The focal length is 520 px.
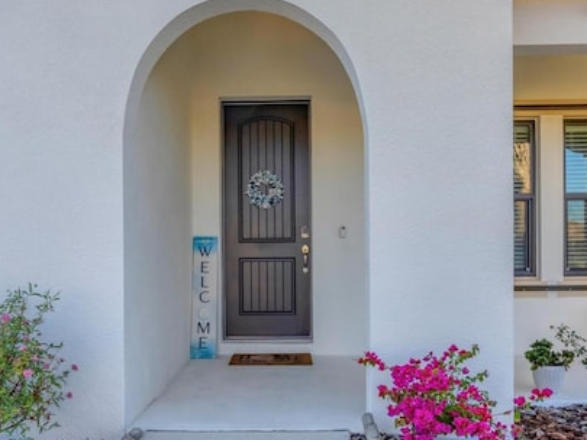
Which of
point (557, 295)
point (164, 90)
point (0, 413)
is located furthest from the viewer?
point (557, 295)

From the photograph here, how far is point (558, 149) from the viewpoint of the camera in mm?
5257

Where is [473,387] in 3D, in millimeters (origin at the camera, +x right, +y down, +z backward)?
(979, 916, -2801)

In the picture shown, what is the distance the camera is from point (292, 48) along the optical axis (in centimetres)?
520

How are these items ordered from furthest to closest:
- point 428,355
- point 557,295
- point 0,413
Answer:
point 557,295 > point 428,355 > point 0,413

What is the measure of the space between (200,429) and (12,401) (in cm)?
112

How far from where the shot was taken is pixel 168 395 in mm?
3836

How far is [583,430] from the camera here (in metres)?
3.26

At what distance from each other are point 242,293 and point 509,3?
11.1ft

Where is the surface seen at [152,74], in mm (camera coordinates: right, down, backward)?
(-1017, -1045, -3783)

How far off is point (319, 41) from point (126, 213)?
283 centimetres

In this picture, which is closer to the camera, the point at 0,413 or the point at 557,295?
the point at 0,413

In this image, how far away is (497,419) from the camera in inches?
126

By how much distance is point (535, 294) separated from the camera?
5.14m

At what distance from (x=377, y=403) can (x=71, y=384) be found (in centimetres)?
194

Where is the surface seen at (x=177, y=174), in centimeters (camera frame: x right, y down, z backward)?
(-103, -40, -459)

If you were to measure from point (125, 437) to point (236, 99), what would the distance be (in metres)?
3.35

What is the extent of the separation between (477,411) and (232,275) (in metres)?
3.06

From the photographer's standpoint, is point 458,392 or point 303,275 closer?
point 458,392

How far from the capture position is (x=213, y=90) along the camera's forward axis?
5.20 metres

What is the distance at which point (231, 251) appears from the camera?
5.27m

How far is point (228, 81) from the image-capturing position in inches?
205

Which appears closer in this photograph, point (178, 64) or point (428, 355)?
point (428, 355)
